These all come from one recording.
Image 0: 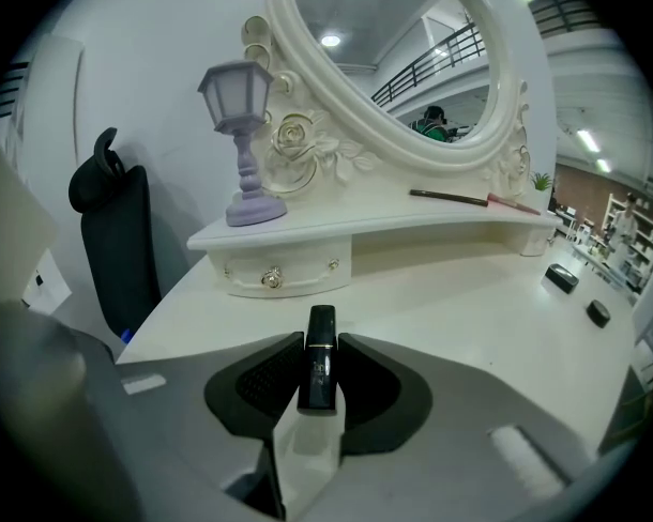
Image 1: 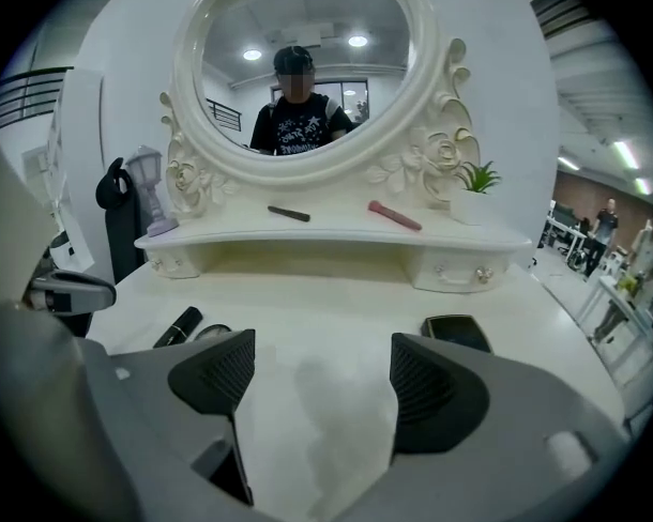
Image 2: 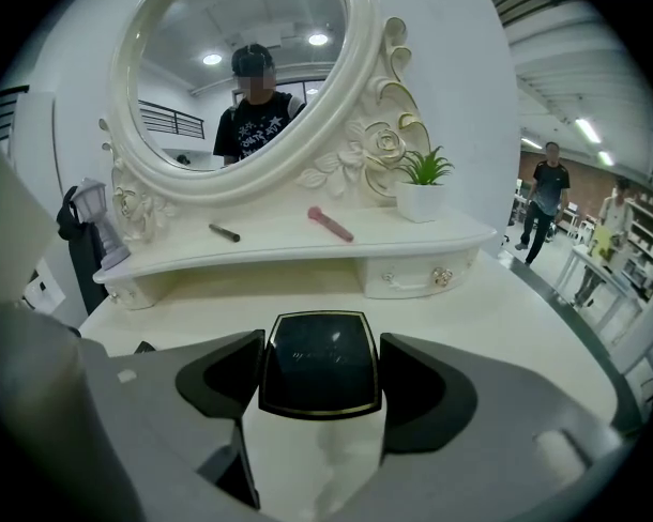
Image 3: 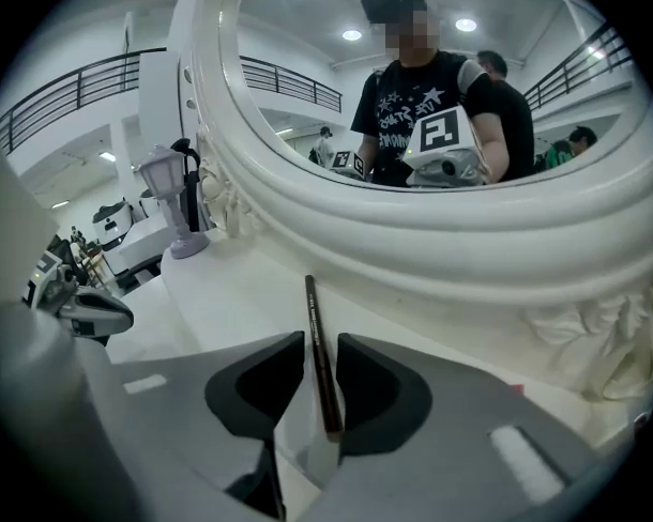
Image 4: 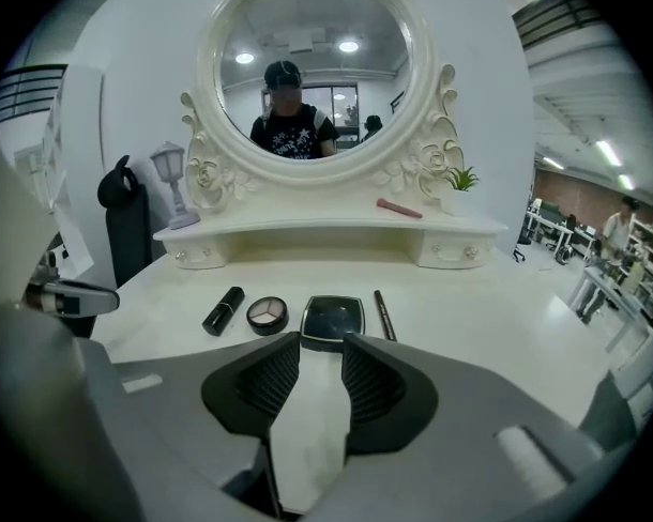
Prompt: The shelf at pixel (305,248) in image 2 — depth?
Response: 15.7 cm

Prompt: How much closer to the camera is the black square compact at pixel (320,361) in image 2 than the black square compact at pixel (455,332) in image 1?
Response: 3.4 cm

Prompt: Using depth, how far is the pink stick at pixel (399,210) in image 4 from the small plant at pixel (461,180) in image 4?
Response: 13.8 cm

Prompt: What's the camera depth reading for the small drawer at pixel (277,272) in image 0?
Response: 16.1 cm

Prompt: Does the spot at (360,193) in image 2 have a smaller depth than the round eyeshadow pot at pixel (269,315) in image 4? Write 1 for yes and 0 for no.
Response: 0

